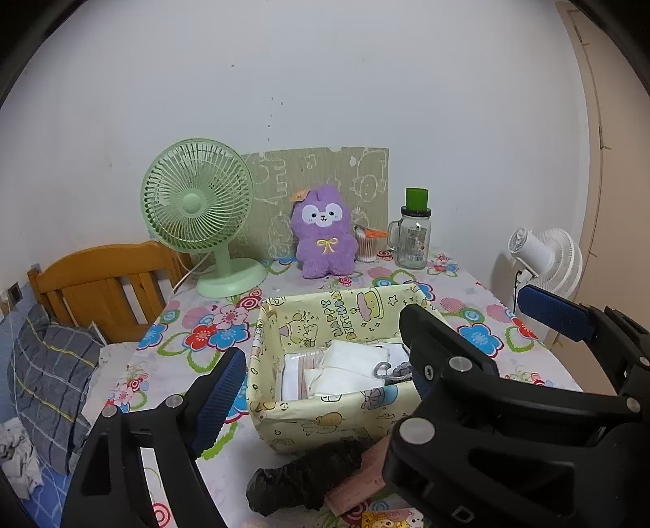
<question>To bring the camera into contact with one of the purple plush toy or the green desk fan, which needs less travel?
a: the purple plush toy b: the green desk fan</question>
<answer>b</answer>
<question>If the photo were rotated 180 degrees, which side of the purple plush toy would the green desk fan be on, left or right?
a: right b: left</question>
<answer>a</answer>
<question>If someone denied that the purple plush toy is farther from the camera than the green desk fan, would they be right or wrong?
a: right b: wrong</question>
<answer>b</answer>
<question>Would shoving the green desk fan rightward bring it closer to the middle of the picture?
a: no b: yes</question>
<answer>b</answer>
